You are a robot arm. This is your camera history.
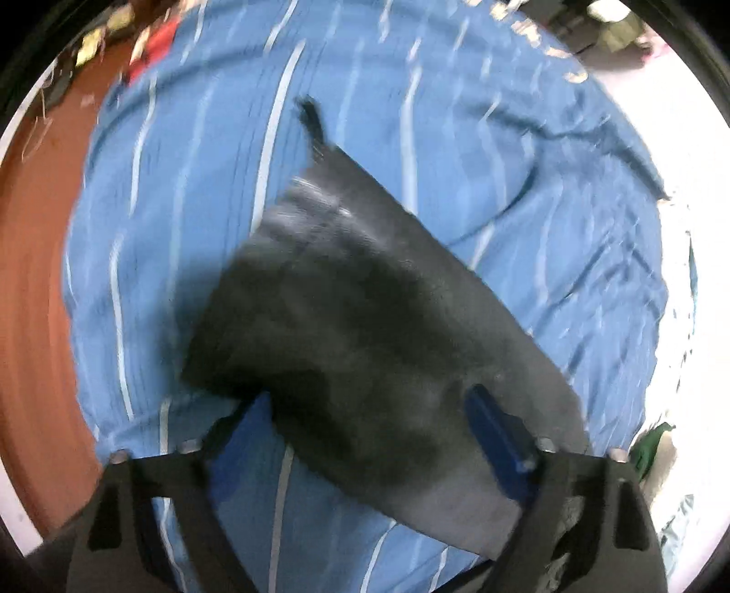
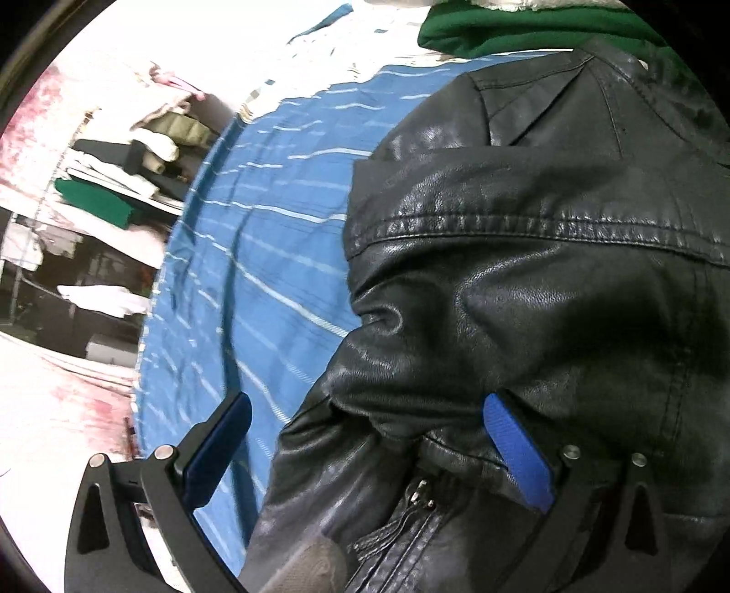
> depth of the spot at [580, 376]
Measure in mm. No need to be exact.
About 70 mm.
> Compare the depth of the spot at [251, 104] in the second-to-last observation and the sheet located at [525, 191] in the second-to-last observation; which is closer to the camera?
The spot at [251, 104] in the second-to-last observation.
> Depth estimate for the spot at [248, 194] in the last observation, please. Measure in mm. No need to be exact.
About 316 mm.
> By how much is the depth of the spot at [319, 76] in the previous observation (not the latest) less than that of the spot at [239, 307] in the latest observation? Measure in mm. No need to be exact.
146 mm.
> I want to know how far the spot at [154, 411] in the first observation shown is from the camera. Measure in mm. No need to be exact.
About 92 mm.
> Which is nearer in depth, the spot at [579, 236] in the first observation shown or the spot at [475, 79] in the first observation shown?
The spot at [475, 79] in the first observation shown.
